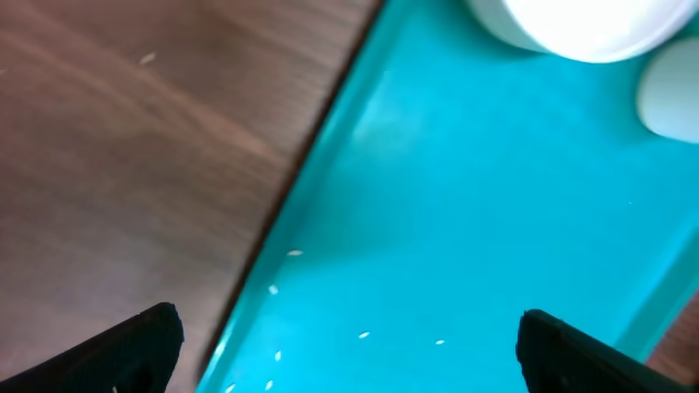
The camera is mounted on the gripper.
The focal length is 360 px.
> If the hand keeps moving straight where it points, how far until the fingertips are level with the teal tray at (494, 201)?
The teal tray at (494, 201): 128 millimetres.
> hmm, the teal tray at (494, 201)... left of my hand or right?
Right, I think.
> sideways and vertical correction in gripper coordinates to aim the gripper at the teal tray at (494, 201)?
Move 91 millimetres to the right and 28 millimetres down.
